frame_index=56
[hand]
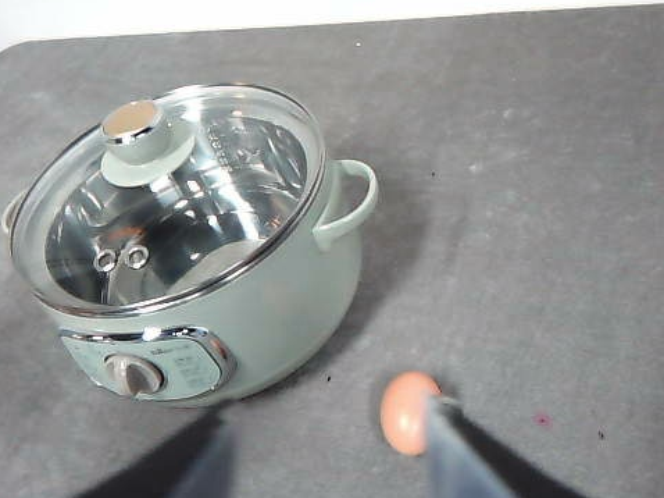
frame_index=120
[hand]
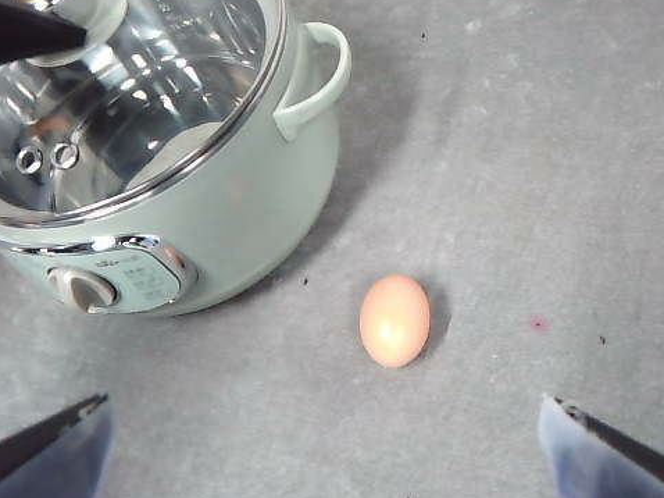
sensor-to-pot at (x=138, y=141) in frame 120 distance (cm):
48.2
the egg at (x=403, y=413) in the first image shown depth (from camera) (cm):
40.9
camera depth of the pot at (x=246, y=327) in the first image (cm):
41.2
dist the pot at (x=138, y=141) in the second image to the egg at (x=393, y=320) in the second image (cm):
25.5
